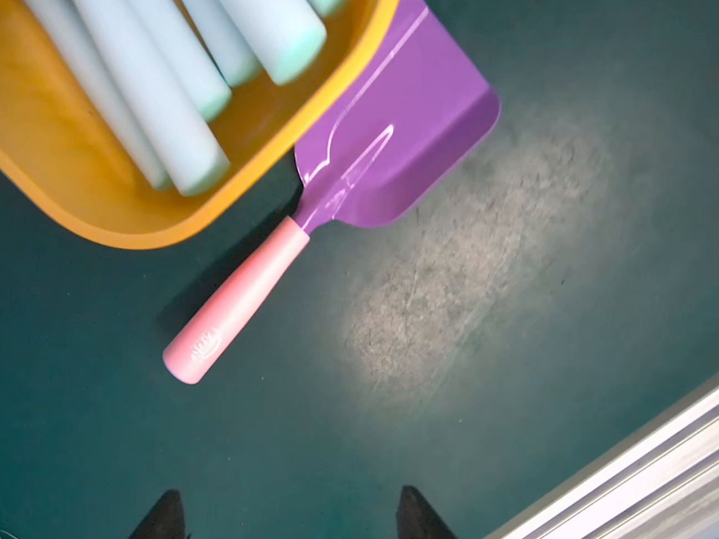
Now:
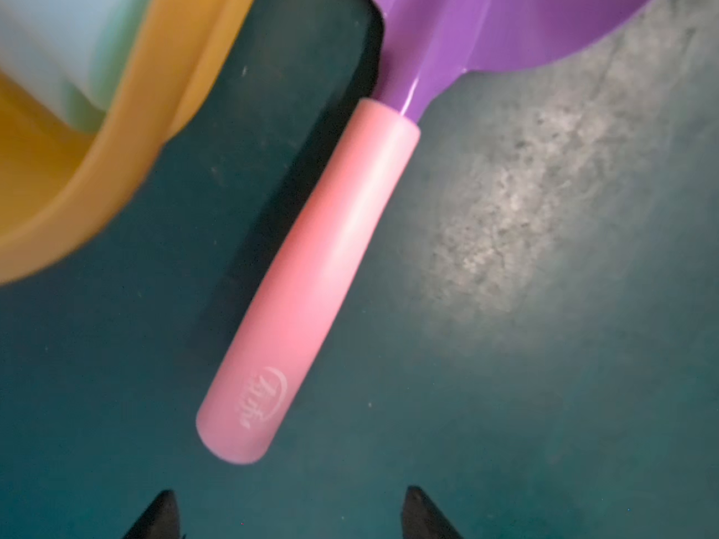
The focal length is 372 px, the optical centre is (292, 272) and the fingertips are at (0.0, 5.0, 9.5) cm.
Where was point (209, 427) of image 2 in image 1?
[170, 358]
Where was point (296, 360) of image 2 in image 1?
[229, 329]
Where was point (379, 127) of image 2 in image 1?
[291, 230]
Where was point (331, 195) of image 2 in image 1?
[264, 254]
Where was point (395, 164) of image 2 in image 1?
[294, 250]
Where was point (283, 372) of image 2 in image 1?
[221, 334]
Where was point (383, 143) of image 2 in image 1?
[291, 238]
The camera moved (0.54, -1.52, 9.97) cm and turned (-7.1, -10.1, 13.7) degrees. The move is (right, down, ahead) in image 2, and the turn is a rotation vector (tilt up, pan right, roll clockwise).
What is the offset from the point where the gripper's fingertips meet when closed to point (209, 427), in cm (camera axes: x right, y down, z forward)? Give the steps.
Same point in image 1: (170, 358)
Lens distortion: small
Without the rotation = (170, 358) rotated by (7.1, 10.1, -13.7) degrees = (258, 326)
Disparity in y = 326 − 427 = -101 px
Pixels from centre = 326 − 272 = 54 px
Depth = (focal length × move down − pixels from centre × move ahead) / disparity = (372 × (-1.52) − 54 × 9.97) / (-101) = (-565.44 − 538.38) / (-101) = -1103.82 / (-101) = 10.9 cm
Right of the camera ≈ -2.4 cm
Down from the camera ≈ 4.3 cm
Offset = (right, down, depth) − fingertips = (-2.4, 4.3, 10.9) − (0.0, 5.0, 9.5) = (-2.4, -0.7, 1.4) cm
Between the fingers? no
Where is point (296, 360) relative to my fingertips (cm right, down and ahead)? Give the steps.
Same point in image 1: (229, 329)
Lens distortion: small
Without the rotation = (229, 329) rotated by (7.1, 10.1, -13.7) degrees = (304, 288)
Disparity in y = 288 − 360 = -72 px
Pixels from centre = 288 − 272 = 16 px
Depth = (focal length × move down − pixels from centre × move ahead) / disparity = (372 × (-1.52) − 16 × 9.97) / (-72) = (-565.44 − 159.52) / (-72) = -724.96 / (-72) = 10.1 cm
Right of the camera ≈ 0.1 cm
Down from the camera ≈ 2.2 cm
Offset = (right, down, depth) − fingertips = (0.1, 2.2, 10.1) − (0.0, 5.0, 9.5) = (0.1, -2.8, 0.6) cm
Between the fingers? no
